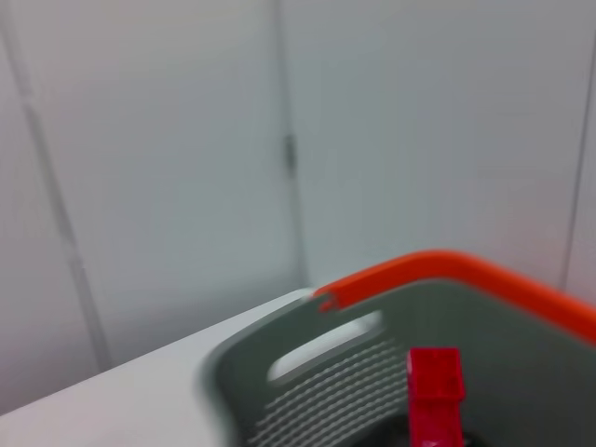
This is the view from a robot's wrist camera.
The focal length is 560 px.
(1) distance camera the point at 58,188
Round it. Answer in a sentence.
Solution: In this image, the depth of the point at 58,188 is roughly 65 cm.
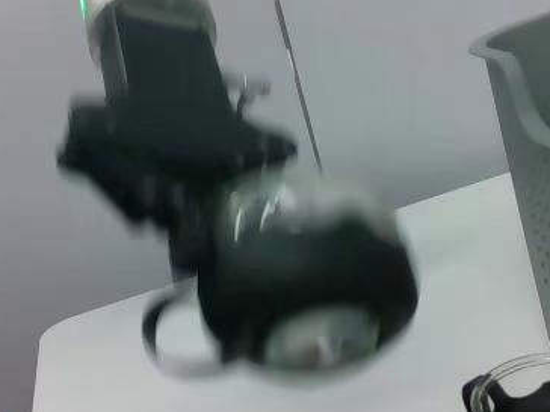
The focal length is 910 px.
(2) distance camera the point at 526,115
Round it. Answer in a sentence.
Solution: In this image, the depth of the point at 526,115 is roughly 47 cm.
